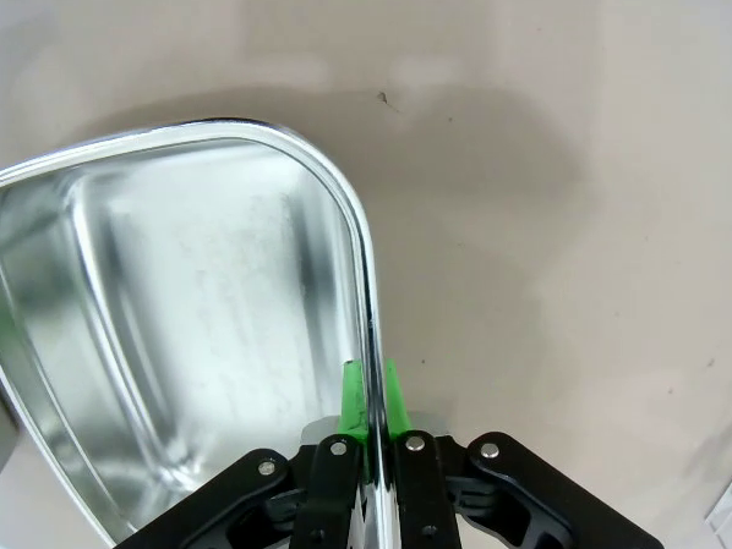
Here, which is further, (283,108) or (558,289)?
(558,289)

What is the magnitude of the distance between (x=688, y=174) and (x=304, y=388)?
0.173m

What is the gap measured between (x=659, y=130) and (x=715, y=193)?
4.1 centimetres

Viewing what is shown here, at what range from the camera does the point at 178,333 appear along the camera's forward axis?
163 millimetres

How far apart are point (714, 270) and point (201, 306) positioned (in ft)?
0.698

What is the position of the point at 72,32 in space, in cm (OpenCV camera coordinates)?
(-10.5, -8.8, 11.8)

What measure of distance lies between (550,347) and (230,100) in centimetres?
14.9

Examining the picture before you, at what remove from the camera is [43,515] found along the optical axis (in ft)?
0.808

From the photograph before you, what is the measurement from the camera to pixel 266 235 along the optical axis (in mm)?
146

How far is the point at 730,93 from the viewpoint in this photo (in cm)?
12.1

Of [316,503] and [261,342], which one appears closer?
[316,503]

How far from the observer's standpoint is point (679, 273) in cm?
15.3

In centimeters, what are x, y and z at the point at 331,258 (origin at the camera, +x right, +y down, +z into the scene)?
(-1.2, -0.5, 14.8)

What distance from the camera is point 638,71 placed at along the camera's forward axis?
0.122 meters

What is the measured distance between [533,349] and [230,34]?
0.159 m

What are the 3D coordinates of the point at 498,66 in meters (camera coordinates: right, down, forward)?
(0.041, -0.066, 0.126)

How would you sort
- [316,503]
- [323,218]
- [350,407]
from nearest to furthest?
1. [316,503]
2. [350,407]
3. [323,218]

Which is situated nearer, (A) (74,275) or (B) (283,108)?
(B) (283,108)

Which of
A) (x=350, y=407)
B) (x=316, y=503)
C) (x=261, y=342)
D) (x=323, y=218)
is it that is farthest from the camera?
(x=261, y=342)

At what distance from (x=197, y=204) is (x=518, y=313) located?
0.400 ft

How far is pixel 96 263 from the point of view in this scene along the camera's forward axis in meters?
0.153

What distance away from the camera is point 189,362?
0.554 ft

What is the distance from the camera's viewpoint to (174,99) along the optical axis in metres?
0.131
